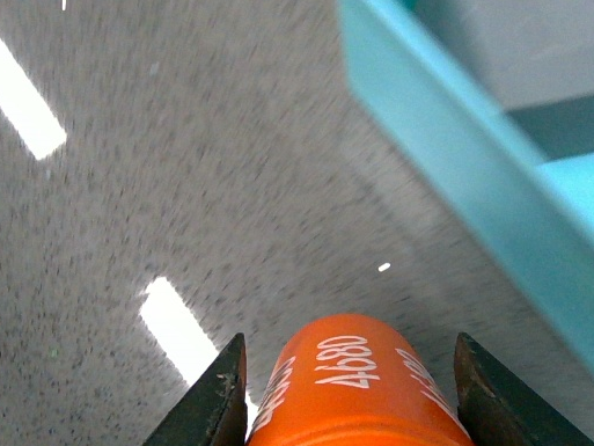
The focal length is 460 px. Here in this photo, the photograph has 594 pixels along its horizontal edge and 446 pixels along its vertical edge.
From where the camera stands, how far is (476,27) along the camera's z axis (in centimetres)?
17.5

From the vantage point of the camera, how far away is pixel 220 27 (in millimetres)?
281

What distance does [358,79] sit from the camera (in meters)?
0.238

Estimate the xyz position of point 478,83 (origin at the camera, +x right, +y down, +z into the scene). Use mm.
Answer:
(69, -52, 175)

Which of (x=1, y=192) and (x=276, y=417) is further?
(x=1, y=192)

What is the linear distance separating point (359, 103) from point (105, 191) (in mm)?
151

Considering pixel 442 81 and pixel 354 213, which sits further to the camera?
pixel 354 213

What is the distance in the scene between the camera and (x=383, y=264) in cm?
24.1

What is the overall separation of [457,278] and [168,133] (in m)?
0.179

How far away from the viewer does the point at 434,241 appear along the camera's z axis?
241 mm

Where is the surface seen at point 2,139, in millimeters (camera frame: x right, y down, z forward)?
(-175, -49, 276)

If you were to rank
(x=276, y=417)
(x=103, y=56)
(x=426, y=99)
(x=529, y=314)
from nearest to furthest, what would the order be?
(x=276, y=417), (x=426, y=99), (x=529, y=314), (x=103, y=56)

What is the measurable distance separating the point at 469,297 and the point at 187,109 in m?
0.187

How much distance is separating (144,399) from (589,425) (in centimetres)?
22.1

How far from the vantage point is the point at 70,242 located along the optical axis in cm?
25.7

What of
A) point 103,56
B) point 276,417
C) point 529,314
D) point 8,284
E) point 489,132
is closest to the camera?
point 276,417

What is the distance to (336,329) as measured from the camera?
0.107 metres

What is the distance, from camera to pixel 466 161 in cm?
18.2

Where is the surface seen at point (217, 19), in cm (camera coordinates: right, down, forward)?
(-4.8, -12.3, 28.3)

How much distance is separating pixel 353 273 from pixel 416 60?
11.5 centimetres

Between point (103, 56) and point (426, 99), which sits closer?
point (426, 99)

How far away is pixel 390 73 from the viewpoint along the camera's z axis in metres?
0.194

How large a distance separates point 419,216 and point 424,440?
0.192 meters
